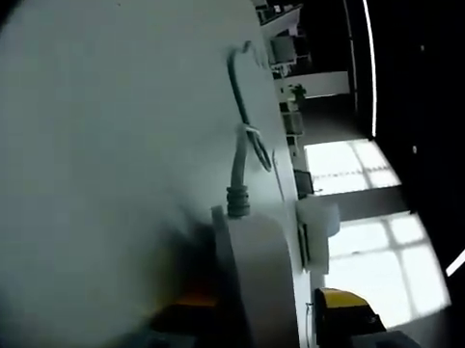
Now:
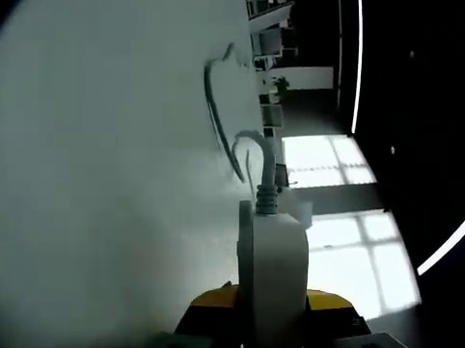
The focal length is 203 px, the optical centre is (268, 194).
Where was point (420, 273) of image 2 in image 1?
[448, 274]
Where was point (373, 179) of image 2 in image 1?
[397, 182]
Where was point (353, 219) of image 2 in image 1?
[380, 223]
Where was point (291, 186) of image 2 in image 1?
[317, 193]
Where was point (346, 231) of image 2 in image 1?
[373, 236]
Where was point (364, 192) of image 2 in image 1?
[389, 195]
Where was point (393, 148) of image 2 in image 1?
[414, 148]
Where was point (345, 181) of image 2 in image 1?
[370, 185]
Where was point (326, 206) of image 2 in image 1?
[352, 212]
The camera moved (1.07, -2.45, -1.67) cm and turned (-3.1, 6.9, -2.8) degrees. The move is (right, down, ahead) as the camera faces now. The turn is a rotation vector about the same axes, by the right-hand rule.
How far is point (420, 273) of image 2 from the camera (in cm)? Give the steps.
In image 1: (448, 274)
Lens distortion: too large to triangulate
Depth by eye ~ 187.8 cm
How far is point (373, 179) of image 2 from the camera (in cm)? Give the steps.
In image 1: (397, 182)
Lens distortion: too large to triangulate
Depth by eye ~ 347.6 cm
